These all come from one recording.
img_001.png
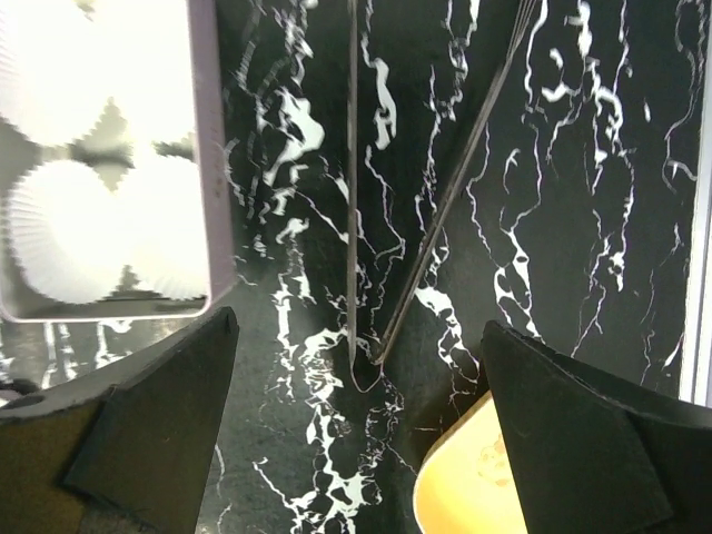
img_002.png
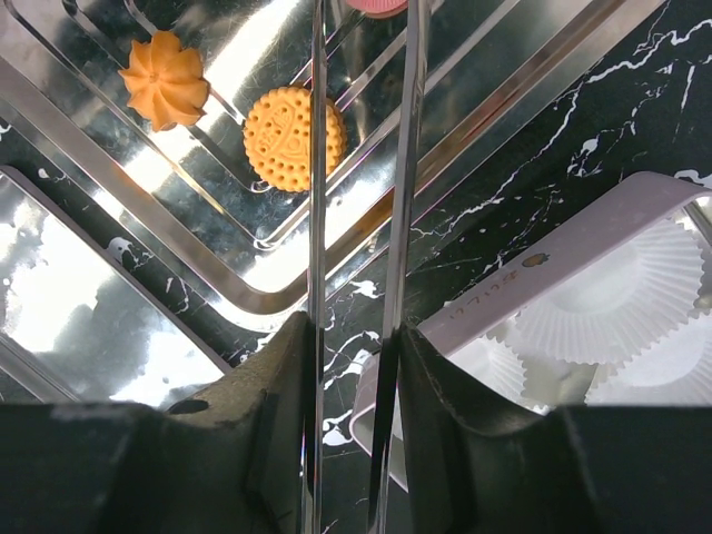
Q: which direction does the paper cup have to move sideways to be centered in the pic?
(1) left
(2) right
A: (1)
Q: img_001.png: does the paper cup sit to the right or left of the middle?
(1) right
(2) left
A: (2)
